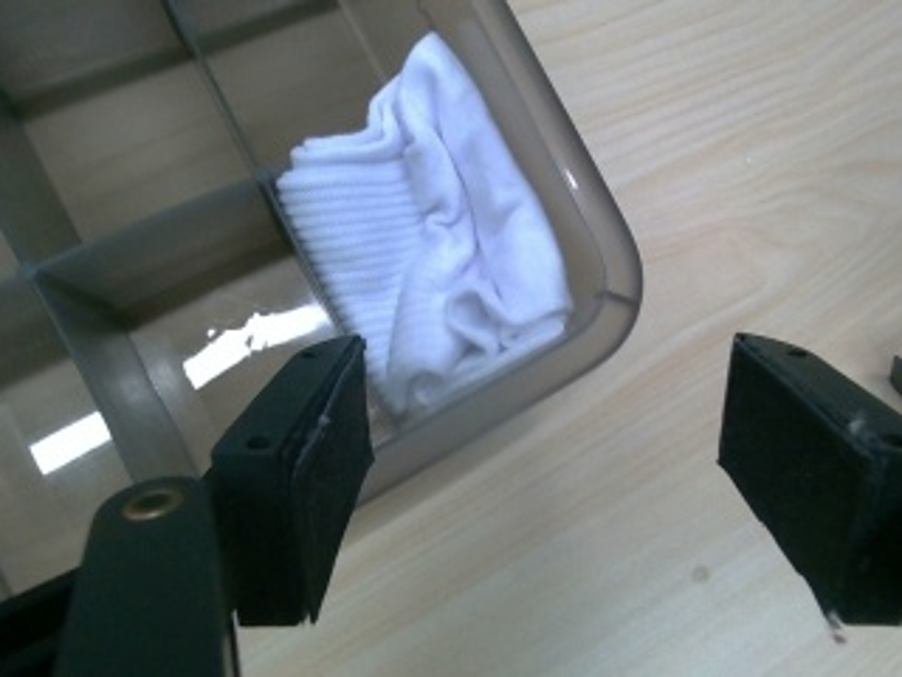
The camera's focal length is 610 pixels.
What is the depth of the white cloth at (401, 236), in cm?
15.7
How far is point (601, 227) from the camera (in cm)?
14.2
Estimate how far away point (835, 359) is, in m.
0.245
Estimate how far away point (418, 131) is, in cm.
15.6
